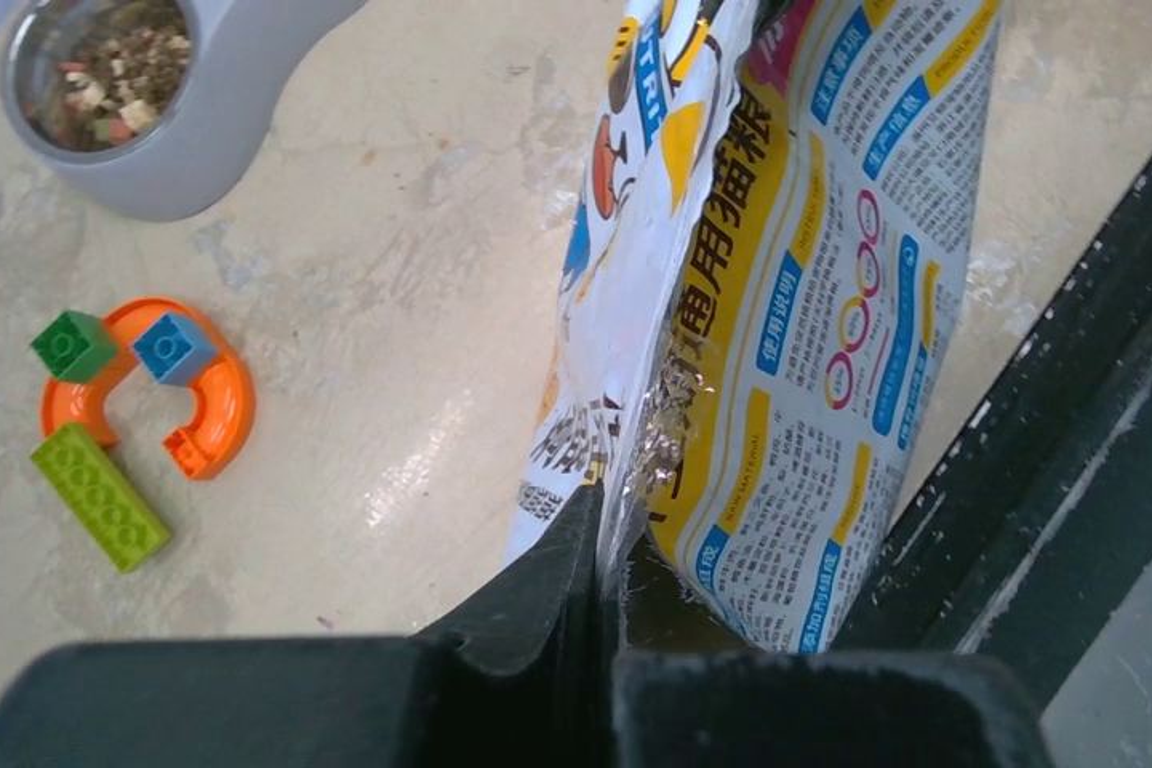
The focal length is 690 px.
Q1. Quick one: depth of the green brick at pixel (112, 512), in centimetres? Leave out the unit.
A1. 41.1

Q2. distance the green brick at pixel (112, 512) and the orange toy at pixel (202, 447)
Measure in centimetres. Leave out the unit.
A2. 6.5

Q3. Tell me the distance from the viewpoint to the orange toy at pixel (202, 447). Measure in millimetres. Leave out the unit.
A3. 415

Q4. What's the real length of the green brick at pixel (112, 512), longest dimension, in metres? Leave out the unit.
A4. 0.097

